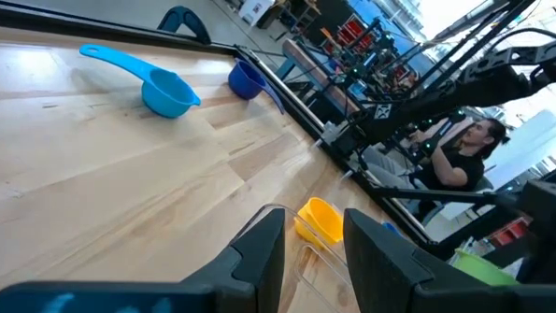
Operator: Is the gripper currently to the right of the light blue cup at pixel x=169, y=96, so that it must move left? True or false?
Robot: True
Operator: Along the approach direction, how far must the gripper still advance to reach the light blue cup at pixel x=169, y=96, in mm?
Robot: 275mm
